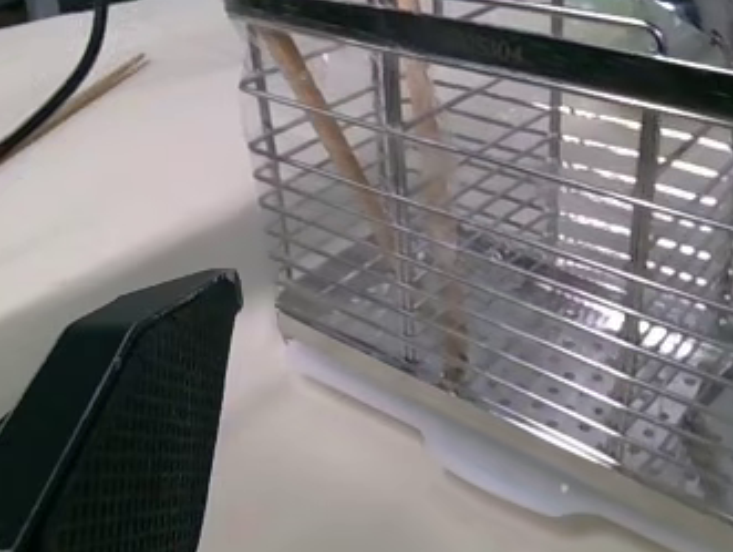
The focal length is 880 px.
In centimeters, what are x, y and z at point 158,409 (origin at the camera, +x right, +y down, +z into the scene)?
(-1.8, 1.2, 7.8)

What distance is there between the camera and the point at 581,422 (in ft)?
0.778

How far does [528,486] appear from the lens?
0.257 meters

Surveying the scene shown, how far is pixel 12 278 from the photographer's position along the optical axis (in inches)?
15.66

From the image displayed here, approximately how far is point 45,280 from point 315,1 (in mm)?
232

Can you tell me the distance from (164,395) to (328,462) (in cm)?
21.2

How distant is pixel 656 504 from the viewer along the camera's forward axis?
0.757 ft

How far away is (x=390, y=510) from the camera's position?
0.869 ft

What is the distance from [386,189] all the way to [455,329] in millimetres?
45

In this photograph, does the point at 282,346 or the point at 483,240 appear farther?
the point at 282,346

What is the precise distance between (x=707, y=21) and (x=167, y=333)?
0.588 feet

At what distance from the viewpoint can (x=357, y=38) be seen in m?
0.212

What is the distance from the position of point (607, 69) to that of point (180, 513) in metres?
0.124

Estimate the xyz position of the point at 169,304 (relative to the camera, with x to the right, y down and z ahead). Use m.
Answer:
(-0.019, 0.003, 0.084)

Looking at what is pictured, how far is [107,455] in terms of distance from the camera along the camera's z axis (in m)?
0.068

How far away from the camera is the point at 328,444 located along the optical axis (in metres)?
0.292

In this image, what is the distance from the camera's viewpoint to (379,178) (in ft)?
0.799

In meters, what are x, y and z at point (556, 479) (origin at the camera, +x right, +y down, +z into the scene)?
(0.056, 0.059, 0.254)

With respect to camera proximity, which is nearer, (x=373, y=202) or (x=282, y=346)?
(x=373, y=202)

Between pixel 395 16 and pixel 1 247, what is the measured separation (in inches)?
11.47
